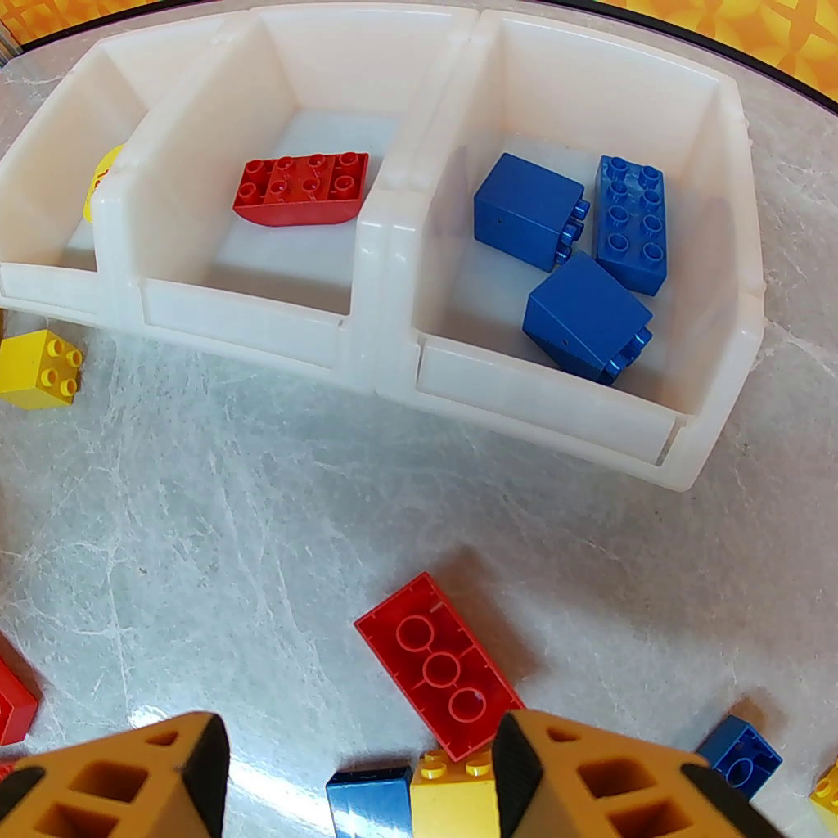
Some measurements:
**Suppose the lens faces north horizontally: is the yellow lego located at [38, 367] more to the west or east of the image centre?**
west

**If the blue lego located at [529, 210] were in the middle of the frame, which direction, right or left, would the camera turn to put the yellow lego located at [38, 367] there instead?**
left

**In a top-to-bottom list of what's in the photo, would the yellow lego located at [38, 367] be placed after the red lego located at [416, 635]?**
no

